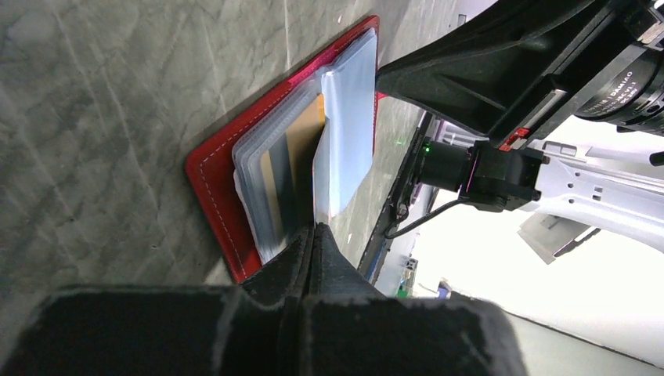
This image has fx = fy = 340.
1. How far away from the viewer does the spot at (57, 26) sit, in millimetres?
65 millimetres
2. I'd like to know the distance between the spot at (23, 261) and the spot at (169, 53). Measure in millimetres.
58 millimetres
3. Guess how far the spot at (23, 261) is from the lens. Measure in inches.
2.8 inches
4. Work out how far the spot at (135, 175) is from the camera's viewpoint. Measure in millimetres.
89 millimetres
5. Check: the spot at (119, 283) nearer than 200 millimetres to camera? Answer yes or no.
yes
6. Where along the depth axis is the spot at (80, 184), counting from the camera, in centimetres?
7.7 centimetres
